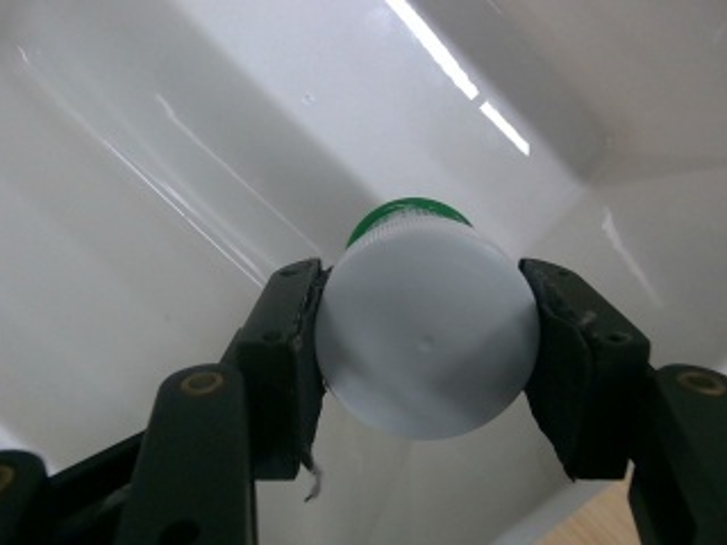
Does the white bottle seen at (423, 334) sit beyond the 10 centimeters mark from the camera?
No.
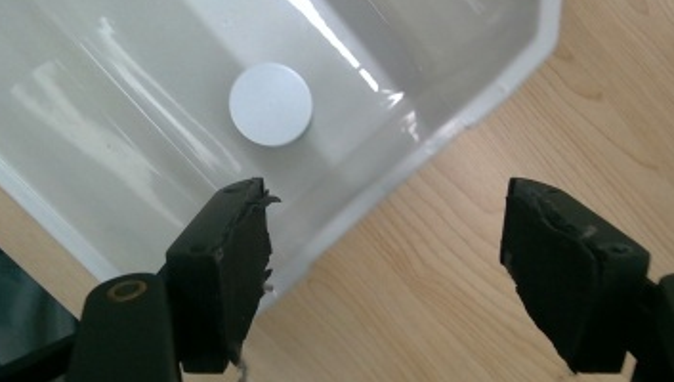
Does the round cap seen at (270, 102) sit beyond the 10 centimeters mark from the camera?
Yes.
